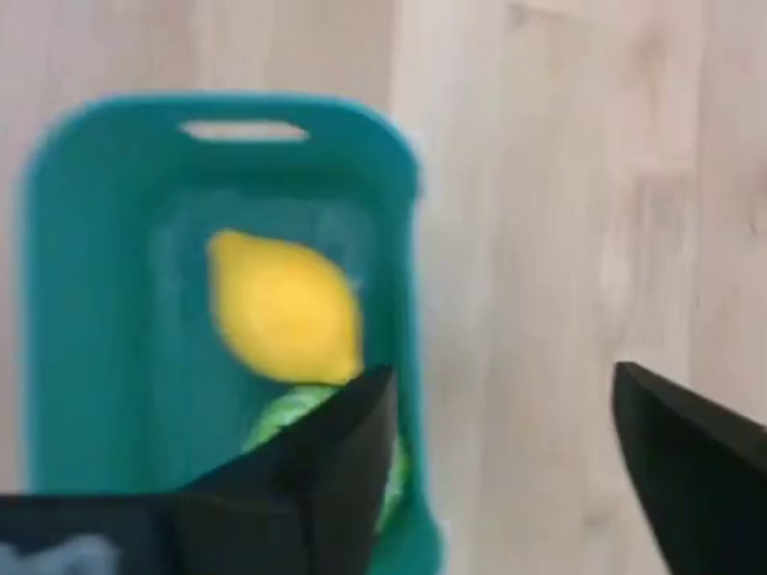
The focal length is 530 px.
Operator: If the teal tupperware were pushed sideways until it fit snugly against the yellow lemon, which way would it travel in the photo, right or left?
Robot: Right
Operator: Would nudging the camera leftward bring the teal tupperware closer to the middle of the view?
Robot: Yes
